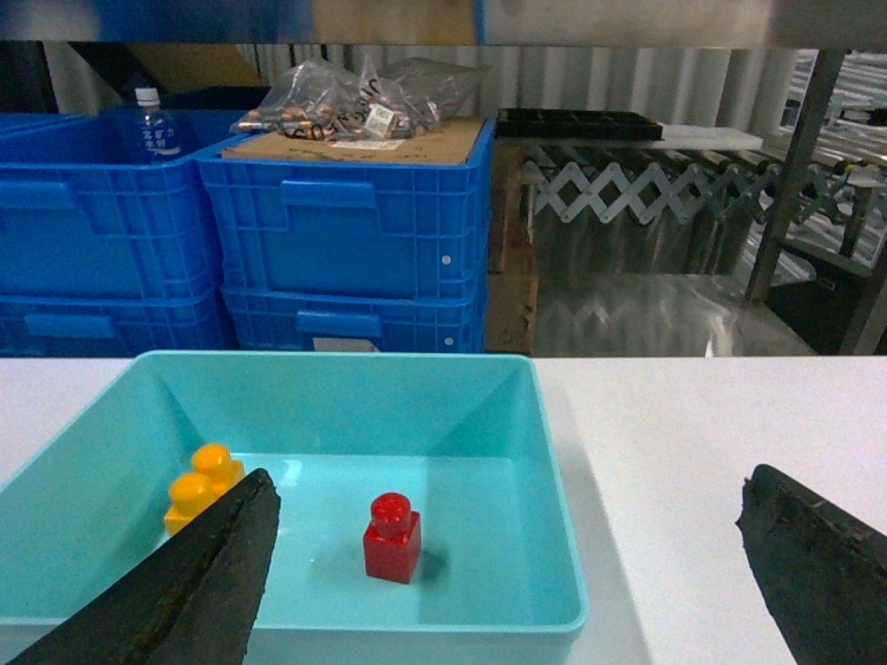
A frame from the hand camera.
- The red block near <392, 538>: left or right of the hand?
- Left, no doubt.
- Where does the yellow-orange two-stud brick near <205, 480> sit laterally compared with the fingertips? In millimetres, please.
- Just about 177 mm to the left.
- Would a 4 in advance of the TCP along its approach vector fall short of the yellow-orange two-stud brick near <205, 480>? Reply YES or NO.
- YES
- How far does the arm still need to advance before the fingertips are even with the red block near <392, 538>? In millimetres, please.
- 168 mm.
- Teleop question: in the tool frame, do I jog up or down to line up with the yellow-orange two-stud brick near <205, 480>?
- The gripper should go down.
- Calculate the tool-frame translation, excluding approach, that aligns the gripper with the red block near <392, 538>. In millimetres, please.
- Shift 49 mm to the left and 214 mm down.
